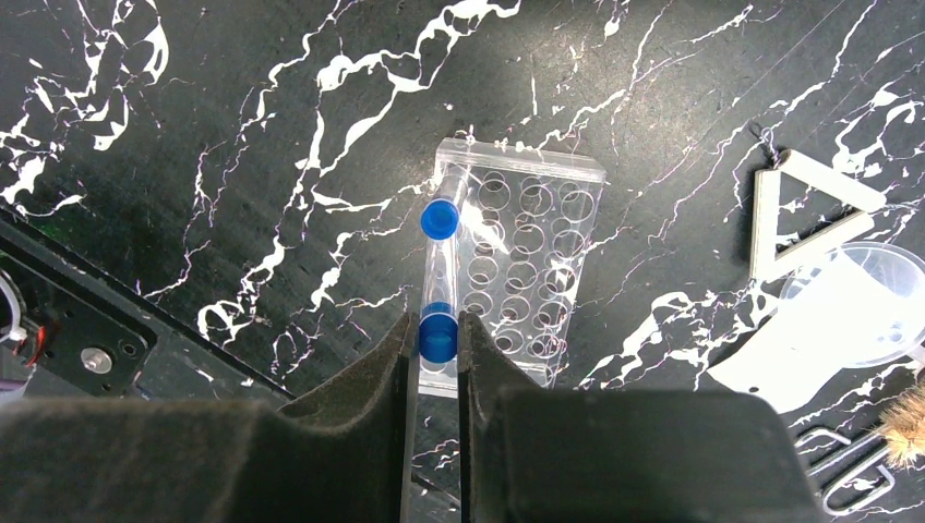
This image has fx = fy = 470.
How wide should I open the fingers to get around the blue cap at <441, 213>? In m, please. 0.013 m
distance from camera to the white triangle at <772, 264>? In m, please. 0.240 m
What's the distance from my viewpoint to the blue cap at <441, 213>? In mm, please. 162 mm
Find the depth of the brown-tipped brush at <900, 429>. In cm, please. 26.7 cm
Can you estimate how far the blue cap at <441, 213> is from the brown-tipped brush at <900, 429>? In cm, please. 29.9 cm
